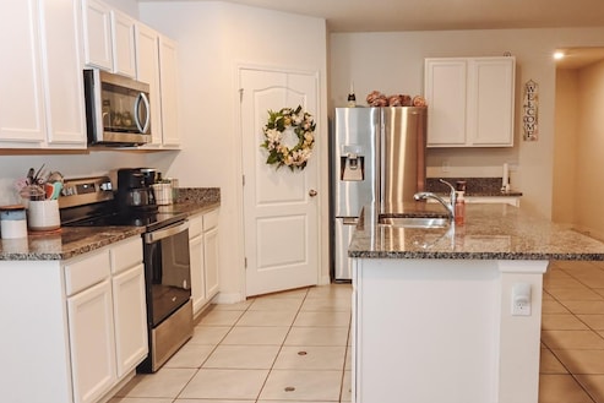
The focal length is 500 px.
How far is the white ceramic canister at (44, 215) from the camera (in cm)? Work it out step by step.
Endpoints: (27, 215), (60, 215)
Physical span ~ 16.8 cm
Span in the image = 60 - 27 = 33 px
Depth = focal length * physical span / span in the image = 500 * 16.8 / 33 = 254.5 cm
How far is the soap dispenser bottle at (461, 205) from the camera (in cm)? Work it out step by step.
Endpoints: (461, 180), (460, 225)
Physical span ~ 24.1 cm
Span in the image = sqrt((461 - 460)**2 + (225 - 180)**2) = 45 px
Depth = focal length * physical span / span in the image = 500 * 24.1 / 45 = 267.8 cm
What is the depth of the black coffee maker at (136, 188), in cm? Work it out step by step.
Endpoints: (114, 193), (154, 193)
Physical span ~ 27.3 cm
Span in the image = 154 - 114 = 40 px
Depth = focal length * physical span / span in the image = 500 * 27.3 / 40 = 341.2 cm
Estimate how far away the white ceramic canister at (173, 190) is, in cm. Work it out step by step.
Endpoints: (169, 177), (175, 202)
Physical span ~ 20.4 cm
Span in the image = sqrt((175 - 169)**2 + (202 - 177)**2) = 26 px
Depth = focal length * physical span / span in the image = 500 * 20.4 / 26 = 392.3 cm
